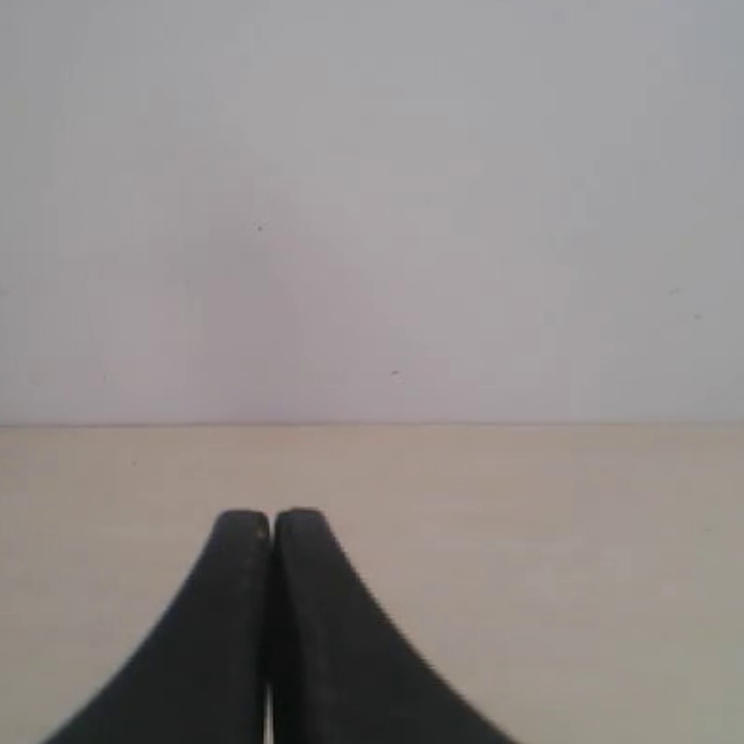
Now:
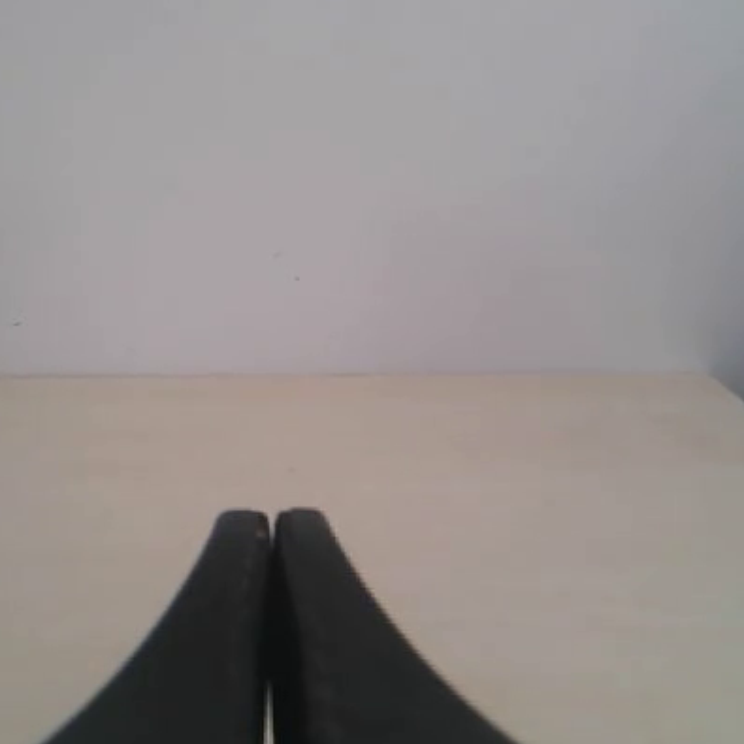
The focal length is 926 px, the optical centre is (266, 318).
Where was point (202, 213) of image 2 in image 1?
[592, 255]
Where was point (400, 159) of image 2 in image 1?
out of view
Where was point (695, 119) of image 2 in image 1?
out of view
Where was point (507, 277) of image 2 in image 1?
out of view
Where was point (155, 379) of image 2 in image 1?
[545, 428]
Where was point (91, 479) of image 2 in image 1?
[490, 531]
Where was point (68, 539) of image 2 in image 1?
[474, 592]
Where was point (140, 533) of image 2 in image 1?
[548, 591]
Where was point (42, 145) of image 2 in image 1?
[425, 201]
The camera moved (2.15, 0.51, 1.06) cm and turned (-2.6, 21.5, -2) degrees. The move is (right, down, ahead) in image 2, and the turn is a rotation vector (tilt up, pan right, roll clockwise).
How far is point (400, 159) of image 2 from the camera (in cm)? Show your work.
Same point in image 1: out of view, so can't triangulate
Depth by eye ≈ 66.1 cm
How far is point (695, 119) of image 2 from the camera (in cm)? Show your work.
Same point in image 1: out of view, so can't triangulate
Depth by eye ≈ 66.2 cm
